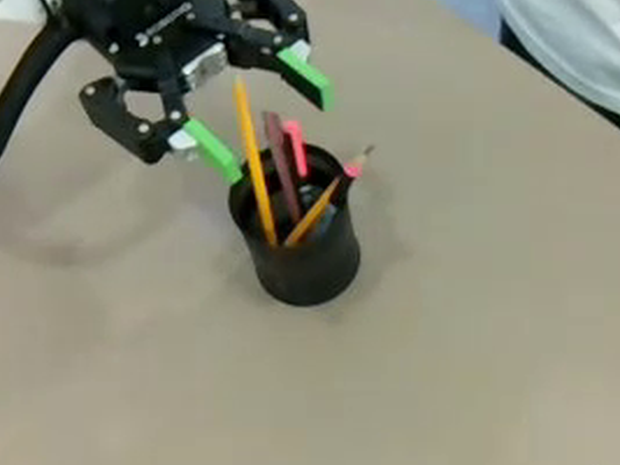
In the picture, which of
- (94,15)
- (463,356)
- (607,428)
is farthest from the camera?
(463,356)

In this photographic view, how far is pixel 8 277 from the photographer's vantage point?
68.7 cm

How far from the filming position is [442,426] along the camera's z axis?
57.6 centimetres

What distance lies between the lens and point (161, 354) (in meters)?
0.633

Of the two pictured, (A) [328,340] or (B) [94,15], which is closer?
(B) [94,15]

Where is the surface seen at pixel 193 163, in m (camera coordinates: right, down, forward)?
(-0.099, -0.059, 0.714)

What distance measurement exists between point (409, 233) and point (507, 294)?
3.55 inches

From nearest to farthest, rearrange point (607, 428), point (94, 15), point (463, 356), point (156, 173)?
point (94, 15) → point (607, 428) → point (463, 356) → point (156, 173)

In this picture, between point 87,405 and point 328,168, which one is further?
point 87,405

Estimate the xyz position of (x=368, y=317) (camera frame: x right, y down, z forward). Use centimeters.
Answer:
(4.3, 6.3, 62.4)

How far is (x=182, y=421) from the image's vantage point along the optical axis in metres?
0.605

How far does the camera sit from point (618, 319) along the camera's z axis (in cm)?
59.3

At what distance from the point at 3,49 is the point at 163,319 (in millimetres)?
367

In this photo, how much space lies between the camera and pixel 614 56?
2.449ft

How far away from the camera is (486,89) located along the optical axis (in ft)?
2.324

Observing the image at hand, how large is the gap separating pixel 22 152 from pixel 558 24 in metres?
0.529

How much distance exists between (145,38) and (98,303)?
250 mm

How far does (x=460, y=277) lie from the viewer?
2.062 feet

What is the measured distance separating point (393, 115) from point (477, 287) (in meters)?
0.174

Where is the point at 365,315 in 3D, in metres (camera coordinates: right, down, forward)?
(0.041, 0.061, 0.626)

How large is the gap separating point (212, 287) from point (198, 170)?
111 millimetres

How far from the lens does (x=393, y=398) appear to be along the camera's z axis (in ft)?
1.940

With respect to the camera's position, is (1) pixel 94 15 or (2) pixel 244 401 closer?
(1) pixel 94 15
